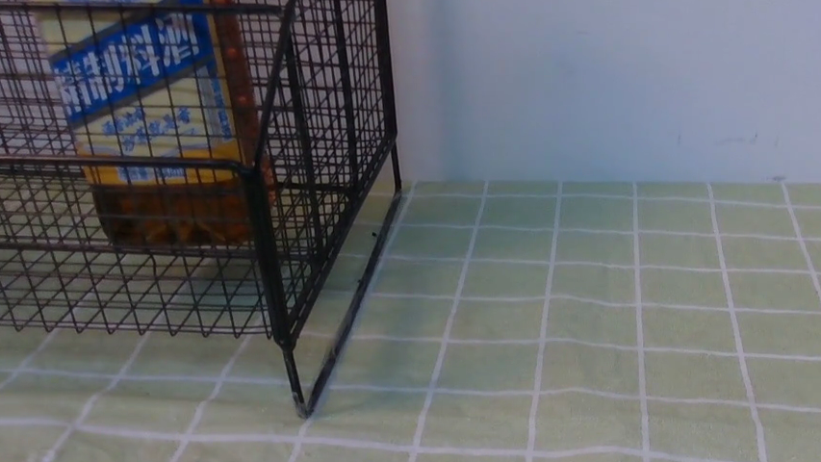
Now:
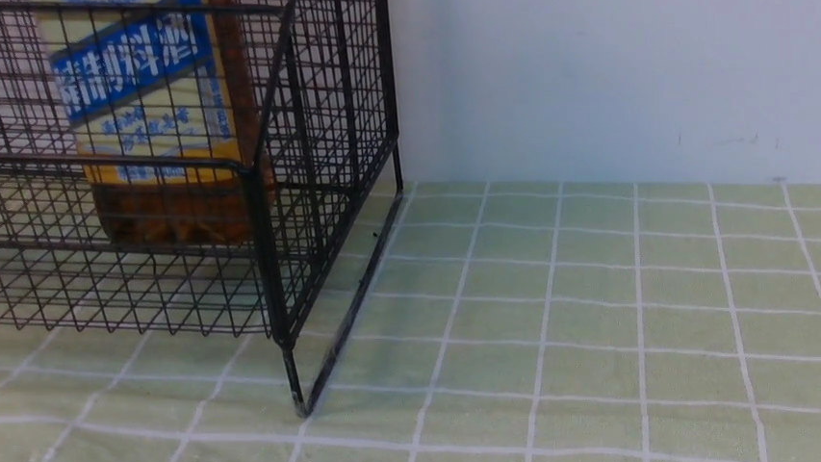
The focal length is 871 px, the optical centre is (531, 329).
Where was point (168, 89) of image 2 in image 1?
[169, 89]
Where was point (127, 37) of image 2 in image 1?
[128, 37]
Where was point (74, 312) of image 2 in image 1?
[73, 313]
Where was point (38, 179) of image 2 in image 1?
[35, 179]
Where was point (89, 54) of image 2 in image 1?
[90, 54]
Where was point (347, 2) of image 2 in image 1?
[346, 1]
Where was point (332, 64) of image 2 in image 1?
[331, 63]
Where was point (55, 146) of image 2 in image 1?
[52, 146]
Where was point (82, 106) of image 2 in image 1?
[82, 106]
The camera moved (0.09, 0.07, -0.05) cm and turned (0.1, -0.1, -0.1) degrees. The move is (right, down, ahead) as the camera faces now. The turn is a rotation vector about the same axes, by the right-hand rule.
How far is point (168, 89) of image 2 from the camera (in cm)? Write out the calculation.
Match in image 1: (169, 89)
Lens distortion: small
Without the rotation = (169, 89) rotated by (-0.1, 0.1, 0.1) degrees = (171, 90)
Parallax in x = 171 - 168 = 3 px, too small to triangulate
Estimated depth ≈ 40.9 cm
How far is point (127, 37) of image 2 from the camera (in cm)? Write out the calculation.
Match in image 1: (128, 37)
Lens distortion: small
Without the rotation = (128, 37) rotated by (-0.1, 0.1, 0.1) degrees = (131, 38)
Parallax in x = 131 - 127 = 4 px, too small to triangulate
Estimated depth ≈ 39.7 cm
